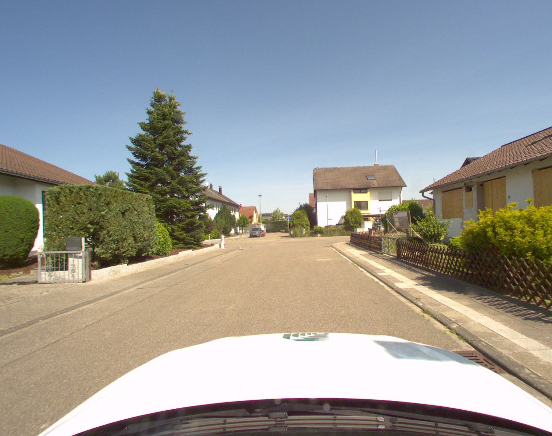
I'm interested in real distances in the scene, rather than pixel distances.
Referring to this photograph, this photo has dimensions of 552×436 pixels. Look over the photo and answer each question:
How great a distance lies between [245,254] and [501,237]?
1242cm

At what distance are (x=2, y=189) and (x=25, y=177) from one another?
948mm

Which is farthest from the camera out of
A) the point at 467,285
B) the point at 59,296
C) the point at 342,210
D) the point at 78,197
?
the point at 342,210

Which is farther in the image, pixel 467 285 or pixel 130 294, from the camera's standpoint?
pixel 130 294

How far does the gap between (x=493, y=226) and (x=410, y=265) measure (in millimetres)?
4100

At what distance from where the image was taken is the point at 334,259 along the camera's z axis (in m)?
12.2

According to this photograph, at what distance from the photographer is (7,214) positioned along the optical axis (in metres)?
10.1

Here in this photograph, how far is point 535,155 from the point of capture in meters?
9.02

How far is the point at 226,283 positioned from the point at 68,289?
13.2ft

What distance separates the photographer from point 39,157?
67.1ft

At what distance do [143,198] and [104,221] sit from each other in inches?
97.6

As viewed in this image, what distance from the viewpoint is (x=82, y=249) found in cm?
928

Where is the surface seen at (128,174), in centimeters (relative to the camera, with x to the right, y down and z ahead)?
(-879, -259, 1829)

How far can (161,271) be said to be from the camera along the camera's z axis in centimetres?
1047

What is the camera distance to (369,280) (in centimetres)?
734

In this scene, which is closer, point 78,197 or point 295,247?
point 78,197

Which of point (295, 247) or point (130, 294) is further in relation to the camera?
point (295, 247)

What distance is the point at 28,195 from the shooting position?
42.9ft

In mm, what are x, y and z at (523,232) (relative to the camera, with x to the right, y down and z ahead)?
(4637, 258, 4894)

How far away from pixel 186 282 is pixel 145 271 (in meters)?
3.40

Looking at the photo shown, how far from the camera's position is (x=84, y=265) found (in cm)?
914

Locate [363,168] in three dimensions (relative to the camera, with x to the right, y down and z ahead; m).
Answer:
(14.59, -8.02, 45.87)

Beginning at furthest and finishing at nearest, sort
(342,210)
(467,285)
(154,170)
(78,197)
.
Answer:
(342,210) > (154,170) > (78,197) > (467,285)
